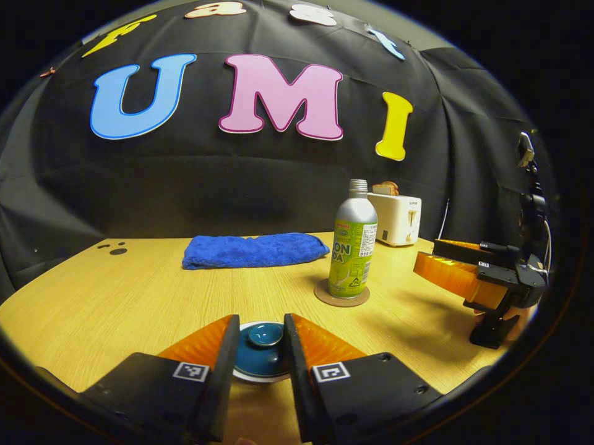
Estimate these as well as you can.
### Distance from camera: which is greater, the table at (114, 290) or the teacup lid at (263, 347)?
table

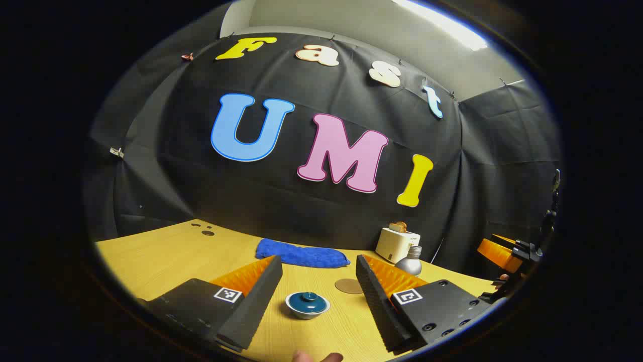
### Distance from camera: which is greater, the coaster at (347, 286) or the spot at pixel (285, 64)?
spot at pixel (285, 64)

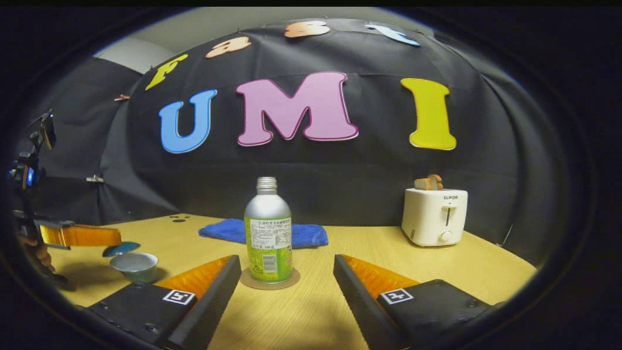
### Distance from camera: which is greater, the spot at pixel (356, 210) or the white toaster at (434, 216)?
spot at pixel (356, 210)

